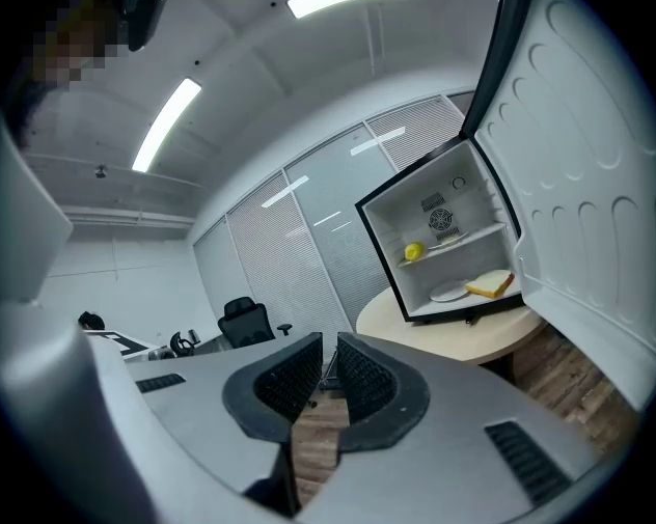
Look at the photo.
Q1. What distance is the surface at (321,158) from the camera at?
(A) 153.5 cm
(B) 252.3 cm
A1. A

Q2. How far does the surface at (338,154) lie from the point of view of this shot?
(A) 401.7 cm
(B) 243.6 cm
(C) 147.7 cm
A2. C

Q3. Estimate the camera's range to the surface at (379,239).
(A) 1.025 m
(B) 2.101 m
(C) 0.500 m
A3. C

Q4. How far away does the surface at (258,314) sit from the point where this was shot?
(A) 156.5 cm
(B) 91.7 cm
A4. A

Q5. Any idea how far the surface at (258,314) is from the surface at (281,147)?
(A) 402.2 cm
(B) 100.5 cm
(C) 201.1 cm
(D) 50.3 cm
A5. C

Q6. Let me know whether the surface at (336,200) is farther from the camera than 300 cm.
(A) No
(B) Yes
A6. A

